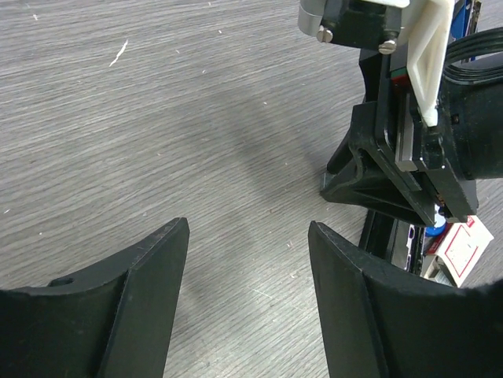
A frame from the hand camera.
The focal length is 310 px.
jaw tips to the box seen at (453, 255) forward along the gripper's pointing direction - 0.041 m.
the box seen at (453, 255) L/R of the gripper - Right.
